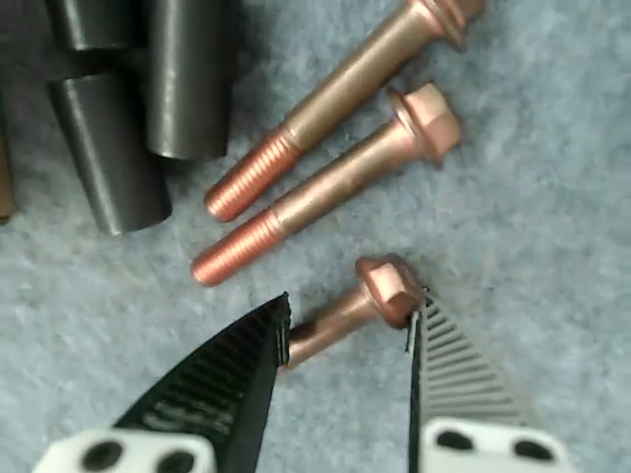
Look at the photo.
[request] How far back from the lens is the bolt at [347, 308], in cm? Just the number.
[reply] 11.7
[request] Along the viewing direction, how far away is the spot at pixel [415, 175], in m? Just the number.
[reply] 0.111
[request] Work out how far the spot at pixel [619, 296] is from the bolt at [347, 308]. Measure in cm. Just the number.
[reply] 7.2
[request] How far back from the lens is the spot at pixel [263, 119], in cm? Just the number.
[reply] 10.8
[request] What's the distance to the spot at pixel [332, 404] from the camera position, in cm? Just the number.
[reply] 14.0
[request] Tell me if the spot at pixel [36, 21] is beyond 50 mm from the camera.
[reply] yes
